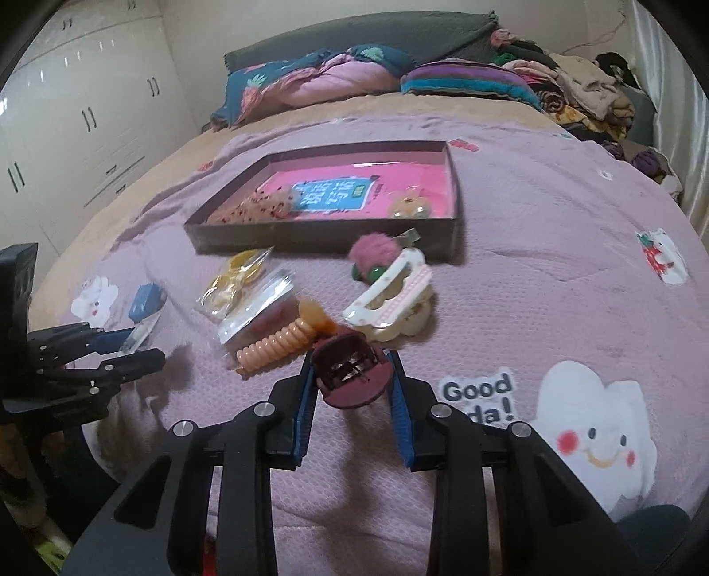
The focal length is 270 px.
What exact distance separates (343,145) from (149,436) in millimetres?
444

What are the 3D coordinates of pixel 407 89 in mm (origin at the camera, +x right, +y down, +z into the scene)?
(240, -872, 922)

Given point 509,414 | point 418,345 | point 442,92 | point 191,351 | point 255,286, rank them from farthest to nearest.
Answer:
1. point 442,92
2. point 255,286
3. point 191,351
4. point 418,345
5. point 509,414

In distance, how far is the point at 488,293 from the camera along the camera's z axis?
18.5 centimetres

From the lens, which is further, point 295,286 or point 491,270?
point 295,286

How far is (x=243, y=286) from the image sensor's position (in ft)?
0.76

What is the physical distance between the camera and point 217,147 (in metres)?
0.87

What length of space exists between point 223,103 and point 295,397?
290.9 centimetres

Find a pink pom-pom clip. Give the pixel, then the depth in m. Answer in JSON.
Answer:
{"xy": [372, 256], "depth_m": 0.199}

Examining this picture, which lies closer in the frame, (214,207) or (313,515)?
(313,515)

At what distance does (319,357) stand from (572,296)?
0.20 metres

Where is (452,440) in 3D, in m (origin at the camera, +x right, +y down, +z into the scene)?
(0.027, 0.040, 0.062)

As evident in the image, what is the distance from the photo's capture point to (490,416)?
13.0cm

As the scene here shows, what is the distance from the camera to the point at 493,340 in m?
0.16

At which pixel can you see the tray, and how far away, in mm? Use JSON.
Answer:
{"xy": [328, 239], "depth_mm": 235}

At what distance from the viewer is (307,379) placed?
9.6cm

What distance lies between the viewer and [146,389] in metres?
0.17

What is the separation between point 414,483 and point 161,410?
187mm

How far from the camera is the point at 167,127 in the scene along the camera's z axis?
1.82 metres
